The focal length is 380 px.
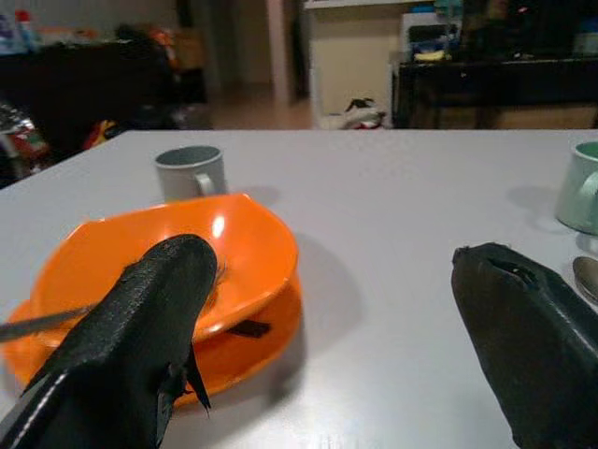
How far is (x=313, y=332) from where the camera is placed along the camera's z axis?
0.951 ft

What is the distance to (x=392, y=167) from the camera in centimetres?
58.8

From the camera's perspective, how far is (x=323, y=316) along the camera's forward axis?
0.997 feet

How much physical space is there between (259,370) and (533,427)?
206mm

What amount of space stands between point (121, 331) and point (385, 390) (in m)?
0.22

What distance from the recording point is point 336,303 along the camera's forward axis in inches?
12.53

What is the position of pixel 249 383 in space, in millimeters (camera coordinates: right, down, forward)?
(-35, 105, 252)

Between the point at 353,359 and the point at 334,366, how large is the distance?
14mm

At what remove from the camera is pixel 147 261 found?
78 millimetres

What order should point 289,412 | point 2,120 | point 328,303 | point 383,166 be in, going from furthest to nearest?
point 2,120, point 383,166, point 328,303, point 289,412

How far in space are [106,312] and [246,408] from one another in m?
0.20

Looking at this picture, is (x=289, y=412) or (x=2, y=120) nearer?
(x=289, y=412)

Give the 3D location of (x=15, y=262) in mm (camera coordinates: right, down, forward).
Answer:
(-303, 40, 399)

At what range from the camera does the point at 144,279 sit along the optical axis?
0.07 metres

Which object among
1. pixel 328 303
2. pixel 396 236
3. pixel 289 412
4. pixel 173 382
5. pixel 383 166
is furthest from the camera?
pixel 383 166

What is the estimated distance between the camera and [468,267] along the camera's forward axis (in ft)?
0.30

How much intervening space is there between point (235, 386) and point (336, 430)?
71mm

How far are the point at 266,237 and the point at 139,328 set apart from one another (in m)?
0.26

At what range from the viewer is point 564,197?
40.3cm

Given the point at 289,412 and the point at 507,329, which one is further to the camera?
the point at 289,412

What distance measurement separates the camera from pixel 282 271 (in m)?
0.27

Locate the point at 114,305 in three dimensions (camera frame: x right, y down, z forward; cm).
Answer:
(-3.2, 1.4, 6.5)
